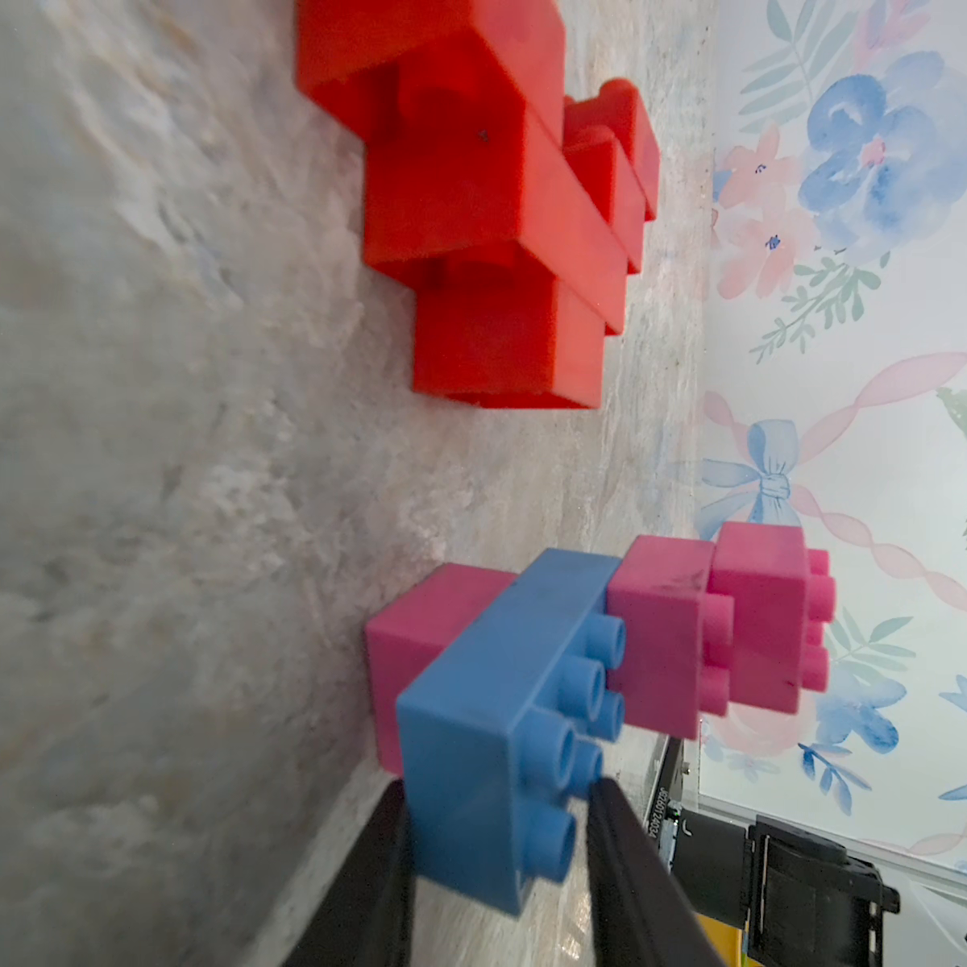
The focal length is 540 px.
Input: If we keep only the pixel columns to the left of the pink block at (429, 616)'s center, is the pink lego brick at (768, 572)'s center kept?
Output: no
Input: Assuming the pink lego brick at (768, 572) and the blue brick at (500, 707) were identical in real size, which would cover more pixels, the pink lego brick at (768, 572) or the blue brick at (500, 707)?
Output: the blue brick
Input: If the arm drove the camera straight at either of the pink lego brick at (768, 572) or the blue brick at (500, 707) at the same speed, which would leave less time to stop before impact?
Output: the blue brick
Input: To push the pink lego brick at (768, 572) off the nearer of the photo's left and right edges, which side of it do I poke, right or left?
Output: left
